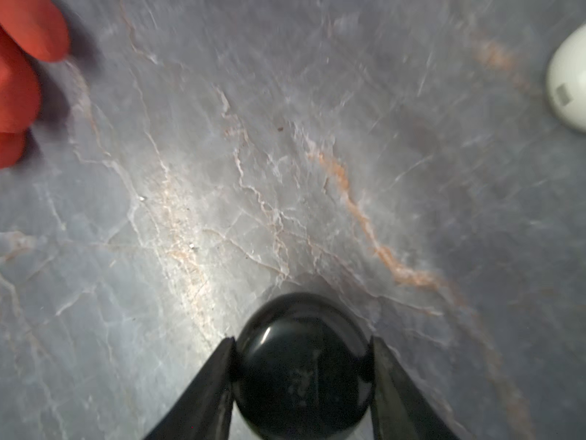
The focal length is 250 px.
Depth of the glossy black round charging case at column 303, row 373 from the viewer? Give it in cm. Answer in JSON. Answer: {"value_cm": 7.9}
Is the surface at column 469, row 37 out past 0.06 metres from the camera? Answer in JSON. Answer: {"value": true}
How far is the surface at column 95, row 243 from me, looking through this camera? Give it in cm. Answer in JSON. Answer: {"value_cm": 12.7}
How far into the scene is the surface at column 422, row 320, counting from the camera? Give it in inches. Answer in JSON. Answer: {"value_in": 4.8}
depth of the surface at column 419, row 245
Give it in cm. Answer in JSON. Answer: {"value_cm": 12.1}
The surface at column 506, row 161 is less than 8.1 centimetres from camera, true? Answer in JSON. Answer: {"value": false}
